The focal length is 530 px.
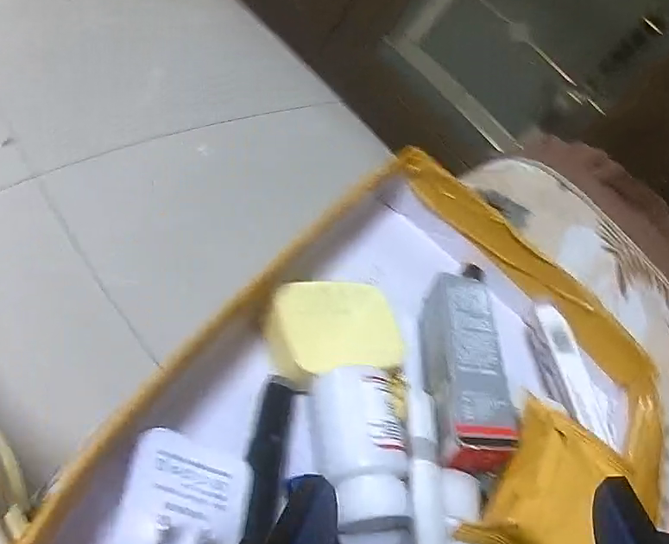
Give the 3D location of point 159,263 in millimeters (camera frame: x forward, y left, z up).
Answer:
(774, 266, 18)

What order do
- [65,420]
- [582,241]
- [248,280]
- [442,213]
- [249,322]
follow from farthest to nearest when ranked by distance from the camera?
[248,280]
[65,420]
[582,241]
[442,213]
[249,322]

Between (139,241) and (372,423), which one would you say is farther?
(139,241)

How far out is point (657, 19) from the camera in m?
0.821

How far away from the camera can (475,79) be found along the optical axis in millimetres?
1107

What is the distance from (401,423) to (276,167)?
0.889 meters

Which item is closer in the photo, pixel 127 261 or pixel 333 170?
pixel 127 261

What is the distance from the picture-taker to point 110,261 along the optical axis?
735mm

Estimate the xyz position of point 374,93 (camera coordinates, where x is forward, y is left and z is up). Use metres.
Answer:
(1.270, -0.081, 0.442)

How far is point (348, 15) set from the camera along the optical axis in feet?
4.070

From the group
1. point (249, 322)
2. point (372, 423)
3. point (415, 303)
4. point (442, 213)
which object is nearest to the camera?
point (372, 423)

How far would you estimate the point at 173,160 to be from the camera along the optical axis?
0.917 m

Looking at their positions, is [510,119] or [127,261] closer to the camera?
[127,261]

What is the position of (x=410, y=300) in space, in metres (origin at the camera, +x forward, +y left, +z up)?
(0.292, -0.042, -0.016)

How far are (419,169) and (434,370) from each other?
5.09 inches

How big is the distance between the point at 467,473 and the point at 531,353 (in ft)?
0.435

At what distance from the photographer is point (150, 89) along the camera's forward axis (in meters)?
1.003

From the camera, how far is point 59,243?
0.709 metres

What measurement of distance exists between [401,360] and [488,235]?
12.1cm

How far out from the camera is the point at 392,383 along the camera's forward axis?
21.1 centimetres

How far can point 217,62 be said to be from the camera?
1170 millimetres

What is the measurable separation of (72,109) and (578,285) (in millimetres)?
915

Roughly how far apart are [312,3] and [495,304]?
48.23 inches
